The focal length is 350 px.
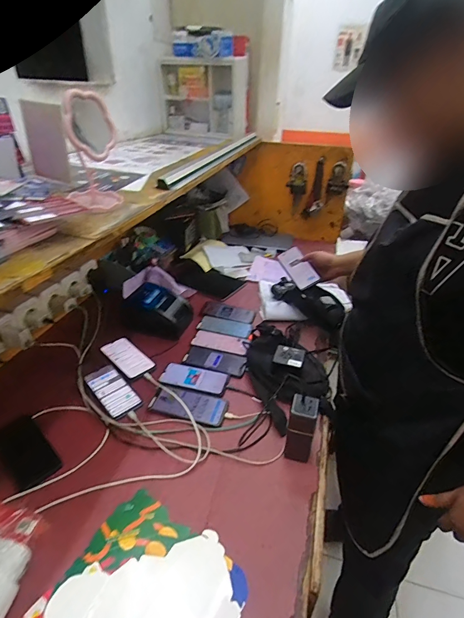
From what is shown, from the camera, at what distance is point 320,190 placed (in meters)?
1.631

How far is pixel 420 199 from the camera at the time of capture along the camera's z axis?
2.164 feet

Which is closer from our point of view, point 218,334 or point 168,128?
point 218,334

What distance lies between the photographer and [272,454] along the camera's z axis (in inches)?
27.28

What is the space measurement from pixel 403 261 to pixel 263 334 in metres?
0.425

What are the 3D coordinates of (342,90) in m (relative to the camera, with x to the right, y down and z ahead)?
(0.209, -0.415, 0.657)

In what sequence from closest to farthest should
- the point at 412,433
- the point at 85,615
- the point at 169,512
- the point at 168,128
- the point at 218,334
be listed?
the point at 85,615
the point at 169,512
the point at 412,433
the point at 218,334
the point at 168,128

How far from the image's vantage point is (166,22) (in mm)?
1471

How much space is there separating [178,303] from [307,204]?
3.125 ft

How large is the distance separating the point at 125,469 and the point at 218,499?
182 mm

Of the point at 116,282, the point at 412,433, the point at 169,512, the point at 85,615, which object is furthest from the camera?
the point at 116,282

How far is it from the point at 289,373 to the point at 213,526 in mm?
380

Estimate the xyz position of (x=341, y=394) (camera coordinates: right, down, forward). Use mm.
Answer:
(254, 198, 804)

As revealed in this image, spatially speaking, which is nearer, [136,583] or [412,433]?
[136,583]

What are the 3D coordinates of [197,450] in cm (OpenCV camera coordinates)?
(-6.8, 28.1, 68.7)

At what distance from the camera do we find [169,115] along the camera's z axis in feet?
5.172

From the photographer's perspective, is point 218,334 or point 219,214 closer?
point 218,334

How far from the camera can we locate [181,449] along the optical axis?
686 millimetres

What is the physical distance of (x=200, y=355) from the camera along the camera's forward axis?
940mm

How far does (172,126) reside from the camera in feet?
5.241

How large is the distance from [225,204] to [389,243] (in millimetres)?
1270

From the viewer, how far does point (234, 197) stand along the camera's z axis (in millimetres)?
1762

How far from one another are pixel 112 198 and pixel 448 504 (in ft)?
2.752
